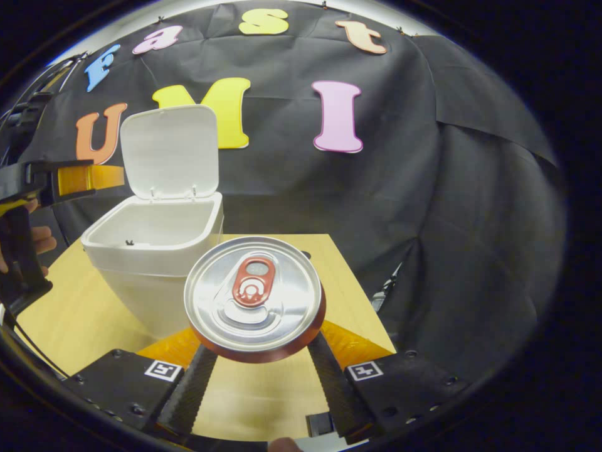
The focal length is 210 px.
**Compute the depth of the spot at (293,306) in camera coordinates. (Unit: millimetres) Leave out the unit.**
89

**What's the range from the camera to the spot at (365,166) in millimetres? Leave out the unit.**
655

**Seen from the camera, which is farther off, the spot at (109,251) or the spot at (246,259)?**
spot at (109,251)

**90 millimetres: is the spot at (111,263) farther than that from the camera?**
yep

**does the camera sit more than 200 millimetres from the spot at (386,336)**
yep

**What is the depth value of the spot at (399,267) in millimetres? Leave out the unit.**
939

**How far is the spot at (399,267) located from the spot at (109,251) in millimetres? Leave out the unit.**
1083

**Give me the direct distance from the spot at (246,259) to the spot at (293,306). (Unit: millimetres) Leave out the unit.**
36

